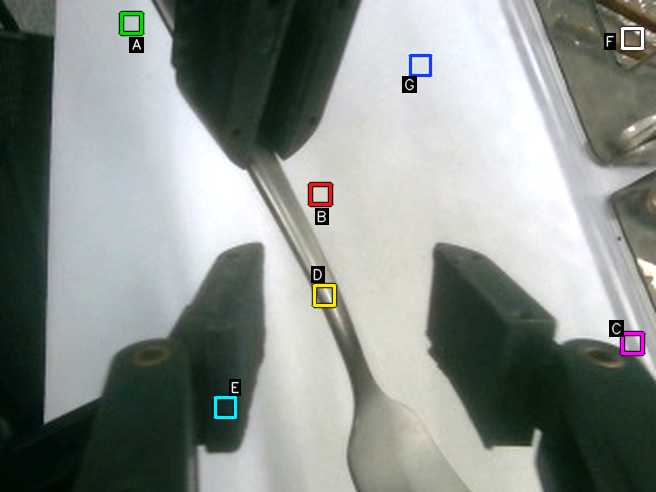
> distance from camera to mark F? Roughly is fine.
~232 mm
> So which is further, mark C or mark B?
Mark C
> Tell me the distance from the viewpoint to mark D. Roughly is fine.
~97 mm
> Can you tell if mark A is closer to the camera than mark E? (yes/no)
No
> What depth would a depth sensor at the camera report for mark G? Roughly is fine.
~236 mm
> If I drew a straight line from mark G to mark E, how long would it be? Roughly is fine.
~213 mm
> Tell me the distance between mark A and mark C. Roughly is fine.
~267 mm
